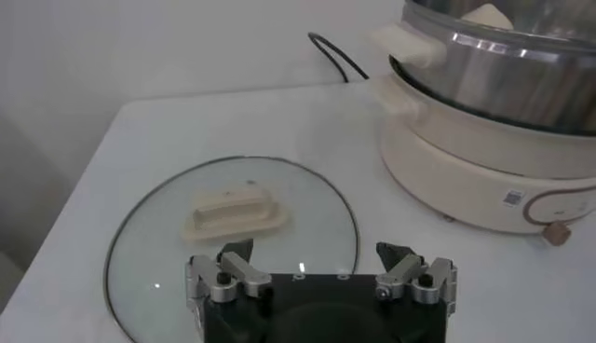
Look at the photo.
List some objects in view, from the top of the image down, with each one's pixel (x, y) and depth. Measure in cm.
black power cord: [316, 38], 53.4 cm
stainless steel steamer pot: [540, 74], 25.6 cm
cream electric cooker: [491, 107], 29.0 cm
glass pot lid: [143, 279], 32.2 cm

